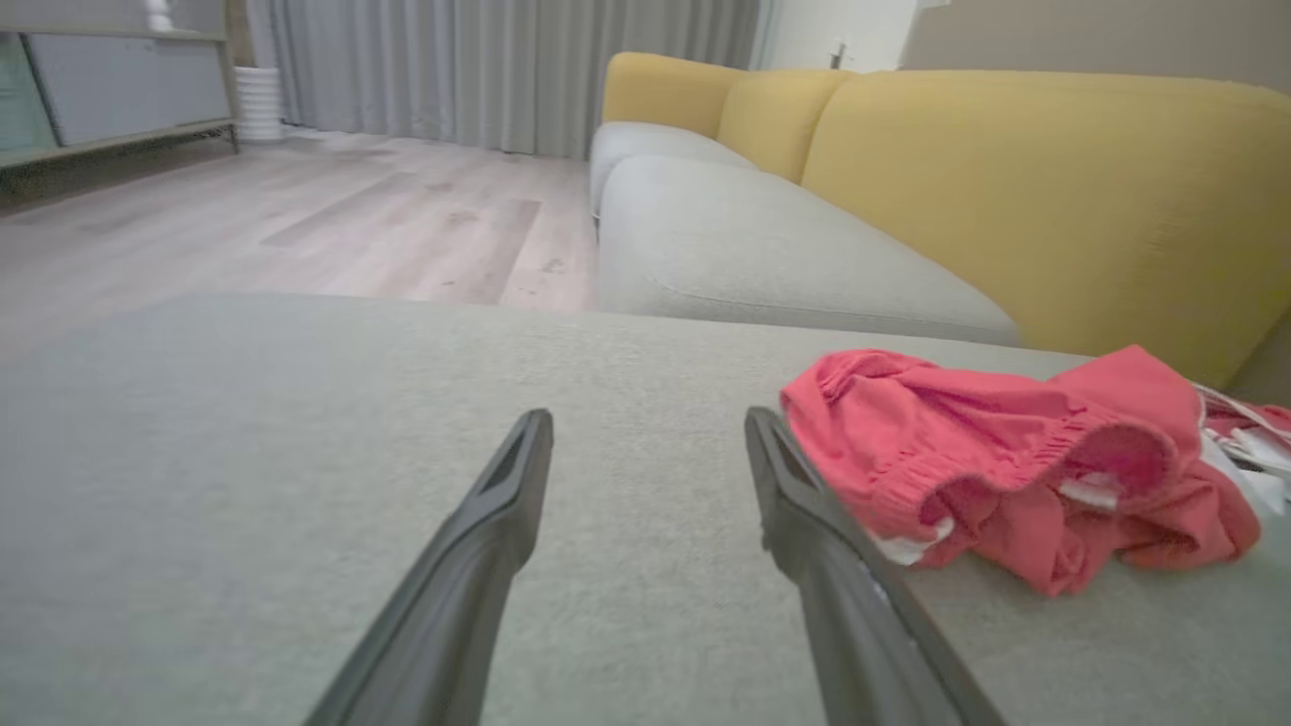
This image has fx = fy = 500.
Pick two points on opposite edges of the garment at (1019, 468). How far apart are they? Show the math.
Actual size ≈ 8.7 cm
Edge pixels: (1019, 376), (1021, 577)
Size in the image = √((1021 − 1019)² + (577 − 376)²) = 201 px
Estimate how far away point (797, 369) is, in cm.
34.9
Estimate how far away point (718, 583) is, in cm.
19.3
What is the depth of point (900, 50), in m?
1.617
